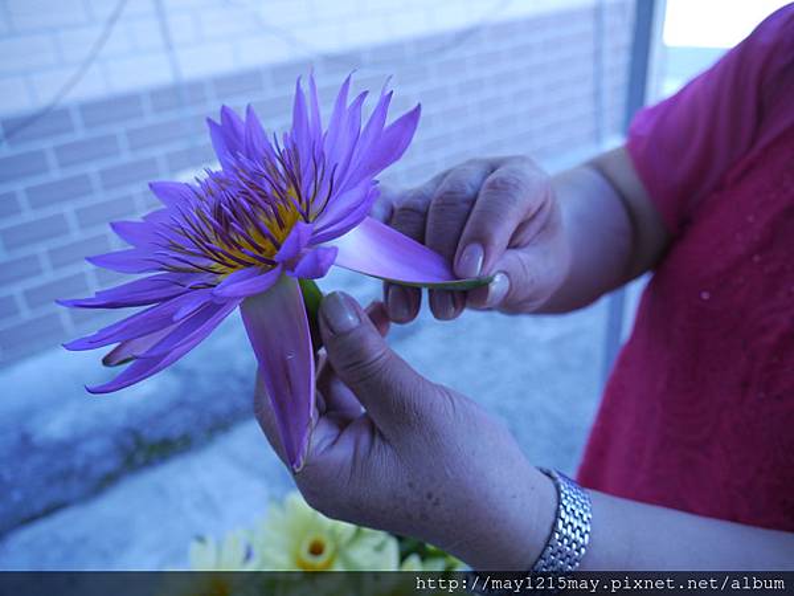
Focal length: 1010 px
- Figure out the depth difference between the wristwatch at pixel 567,527 and the closer purple petal at pixel 285,360
Give it in inches. Roughly is fine.
- 3 inches
- What depth does the camera see the water lily flower at pixel 262,248 at?
A. 26 inches
B. 11 inches
C. 7 inches
D. 17 inches
- D.
- Give the depth of the spot at pixel 402,506 relative to the camera.
A. 10 inches
B. 19 inches
- B.
- For the spot at pixel 688,405 and the spot at pixel 260,249, which is farther from the camera?
A. the spot at pixel 688,405
B. the spot at pixel 260,249
- A.
- Estimate how far from the lens the spot at pixel 774,484 is.
A. 8 inches
B. 37 inches
C. 13 inches
D. 22 inches
- D.
